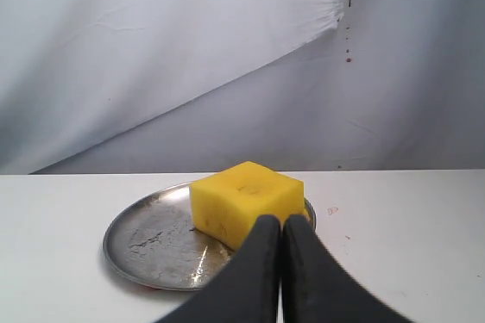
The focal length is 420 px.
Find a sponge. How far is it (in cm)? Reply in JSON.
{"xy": [229, 200], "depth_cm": 50.1}
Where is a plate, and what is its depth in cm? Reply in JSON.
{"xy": [154, 247], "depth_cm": 52.1}
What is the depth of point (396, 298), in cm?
42.9
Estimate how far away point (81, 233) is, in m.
0.562
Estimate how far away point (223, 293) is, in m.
0.079
